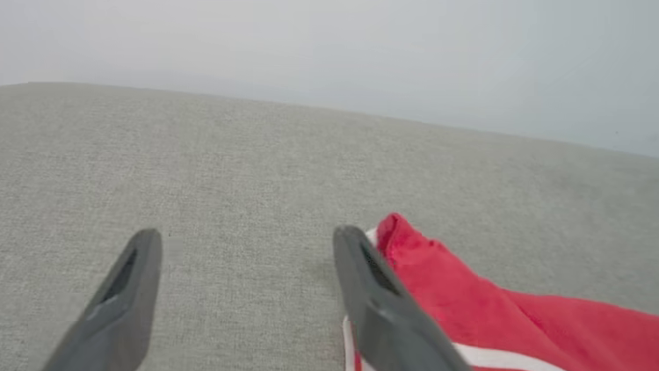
sensor-to-pixel (609, 13) distance (mm): 615
pixel (555, 98) rearward offset from pixel (597, 200) (mm): 291
pixel (110, 15) depth (from camera) (mm): 516
relative depth pixel (155, 5) wrt pixel (55, 288) (mm): 298
distance from pixel (555, 98) to pixel (223, 88) (mm): 481
depth of pixel (223, 88) (mm): 600
